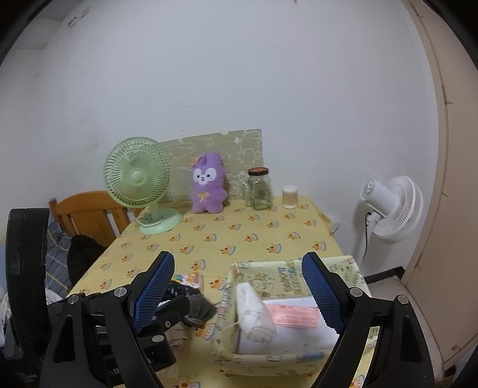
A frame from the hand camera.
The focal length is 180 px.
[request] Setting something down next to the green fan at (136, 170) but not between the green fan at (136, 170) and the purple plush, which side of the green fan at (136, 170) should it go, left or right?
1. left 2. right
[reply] 1. left
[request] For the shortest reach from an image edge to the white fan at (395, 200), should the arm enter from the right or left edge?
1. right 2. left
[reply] 1. right
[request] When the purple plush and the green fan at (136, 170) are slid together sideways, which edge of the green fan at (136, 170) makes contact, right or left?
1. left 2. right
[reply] 2. right
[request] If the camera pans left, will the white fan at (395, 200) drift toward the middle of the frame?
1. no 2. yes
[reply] 1. no
